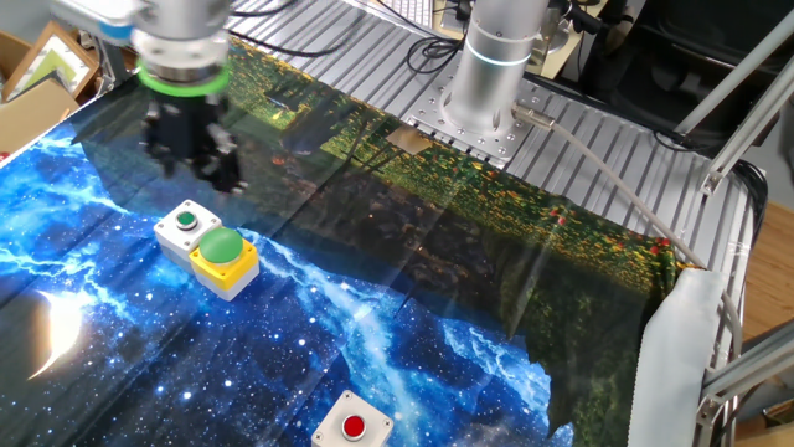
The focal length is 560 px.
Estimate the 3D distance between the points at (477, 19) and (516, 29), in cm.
7.6
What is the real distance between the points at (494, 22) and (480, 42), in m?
0.051
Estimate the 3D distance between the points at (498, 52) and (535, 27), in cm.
7.4
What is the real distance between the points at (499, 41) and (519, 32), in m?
0.036
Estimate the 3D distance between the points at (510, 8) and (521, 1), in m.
0.020
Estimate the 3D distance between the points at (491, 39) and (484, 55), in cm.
3.7
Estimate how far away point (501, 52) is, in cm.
100.1
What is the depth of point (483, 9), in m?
0.968
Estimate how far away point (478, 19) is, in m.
0.988
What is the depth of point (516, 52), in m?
1.003
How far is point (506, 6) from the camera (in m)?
0.935
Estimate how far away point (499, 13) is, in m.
0.948
